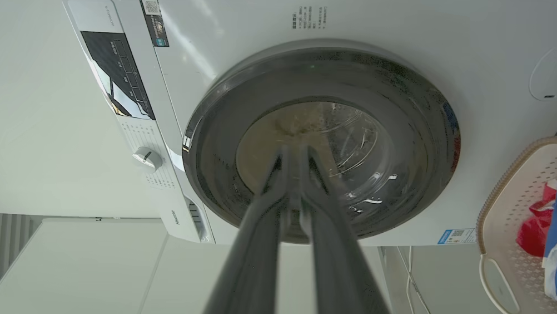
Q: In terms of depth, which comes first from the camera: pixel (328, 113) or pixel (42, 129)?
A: pixel (328, 113)
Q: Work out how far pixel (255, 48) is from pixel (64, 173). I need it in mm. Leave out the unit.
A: 1434
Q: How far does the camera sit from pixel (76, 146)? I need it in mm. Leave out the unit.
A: 1253
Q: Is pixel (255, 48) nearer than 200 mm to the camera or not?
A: No.
